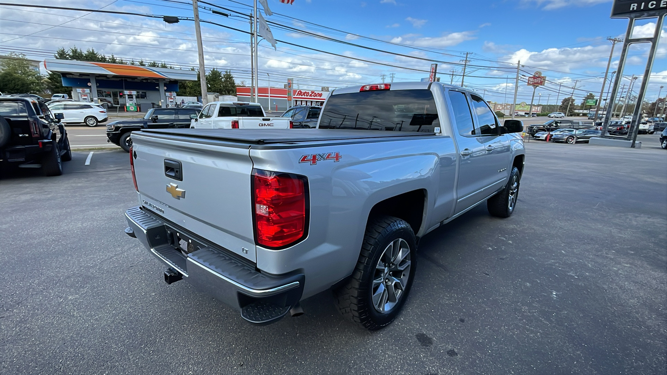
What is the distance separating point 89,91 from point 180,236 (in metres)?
44.2

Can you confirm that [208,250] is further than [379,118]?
No

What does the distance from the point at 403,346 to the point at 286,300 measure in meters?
1.09

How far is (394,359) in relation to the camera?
2.20 meters

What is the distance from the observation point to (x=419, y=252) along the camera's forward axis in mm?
3854

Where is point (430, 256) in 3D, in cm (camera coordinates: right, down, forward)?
(114, 81, 376)

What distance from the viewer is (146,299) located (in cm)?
279

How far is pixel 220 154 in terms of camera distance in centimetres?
186

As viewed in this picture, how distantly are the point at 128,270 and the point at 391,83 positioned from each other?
349 cm

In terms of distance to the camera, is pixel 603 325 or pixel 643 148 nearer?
pixel 603 325

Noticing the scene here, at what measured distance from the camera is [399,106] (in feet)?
11.8

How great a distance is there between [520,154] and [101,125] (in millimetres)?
26523

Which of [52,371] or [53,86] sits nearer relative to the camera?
[52,371]

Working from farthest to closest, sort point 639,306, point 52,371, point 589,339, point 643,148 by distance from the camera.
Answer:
point 643,148
point 639,306
point 589,339
point 52,371

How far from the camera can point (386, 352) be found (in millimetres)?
2262

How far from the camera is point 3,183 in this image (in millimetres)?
6551

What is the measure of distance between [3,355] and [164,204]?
1.37 metres

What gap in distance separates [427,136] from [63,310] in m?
3.44

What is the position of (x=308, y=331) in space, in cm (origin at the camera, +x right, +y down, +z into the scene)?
(-19, 112, 245)

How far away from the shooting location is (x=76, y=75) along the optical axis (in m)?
35.9

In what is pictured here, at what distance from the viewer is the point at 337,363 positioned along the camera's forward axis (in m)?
2.15

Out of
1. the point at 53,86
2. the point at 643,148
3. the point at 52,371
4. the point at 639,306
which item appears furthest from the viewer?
the point at 53,86

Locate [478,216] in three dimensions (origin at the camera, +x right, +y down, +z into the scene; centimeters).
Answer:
(241, 49, 529)
